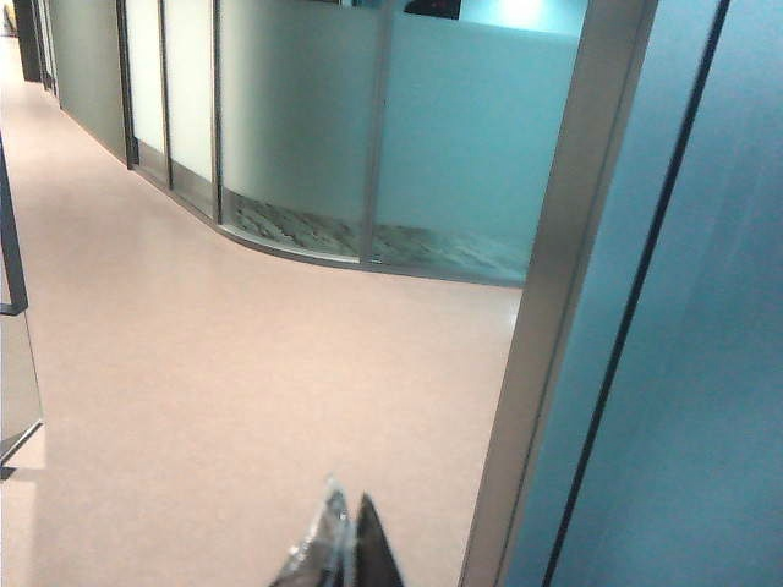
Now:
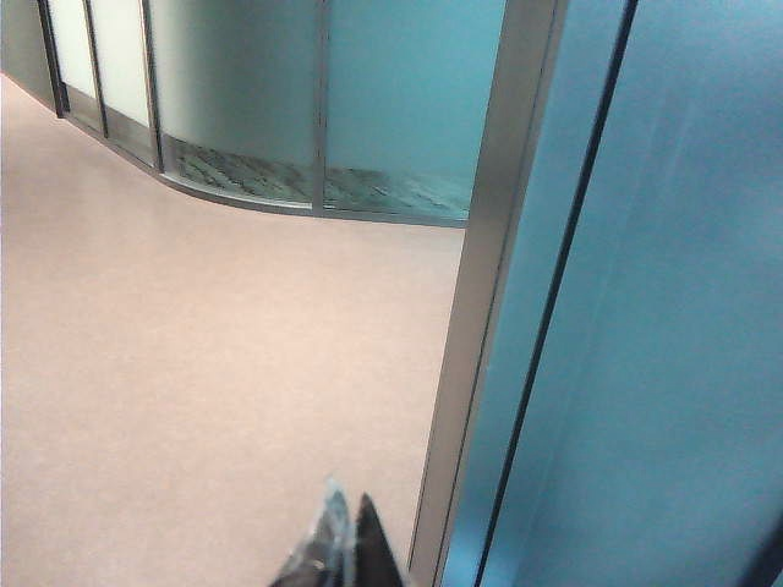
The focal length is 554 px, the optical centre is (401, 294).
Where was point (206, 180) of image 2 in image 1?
[260, 232]
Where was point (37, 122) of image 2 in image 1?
[108, 173]
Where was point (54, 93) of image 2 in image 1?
[126, 148]
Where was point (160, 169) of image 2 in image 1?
[218, 220]
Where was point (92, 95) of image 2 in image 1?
[161, 151]
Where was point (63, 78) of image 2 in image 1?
[136, 135]
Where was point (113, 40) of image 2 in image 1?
[184, 101]
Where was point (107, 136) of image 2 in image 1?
[171, 188]
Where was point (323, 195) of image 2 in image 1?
[371, 250]
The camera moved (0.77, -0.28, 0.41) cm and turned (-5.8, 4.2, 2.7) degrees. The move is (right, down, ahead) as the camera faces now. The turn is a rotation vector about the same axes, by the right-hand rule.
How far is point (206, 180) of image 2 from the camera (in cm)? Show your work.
In image 1: (260, 232)
Lens distortion: small
With the camera's turn undone = (260, 232) rotated by (5.8, -4.2, -2.7) degrees = (209, 180)
Disparity in x = 209 - 206 = 3 px, too small to triangulate
Depth by eye ~ 248.5 cm
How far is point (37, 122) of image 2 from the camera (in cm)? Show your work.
In image 1: (108, 173)
Lens distortion: small
With the camera's turn undone = (108, 173) rotated by (5.8, -4.2, -2.7) degrees = (37, 122)
Disparity in x = 37 - 37 = 0 px, too small to triangulate
Depth by eye ~ 303.8 cm
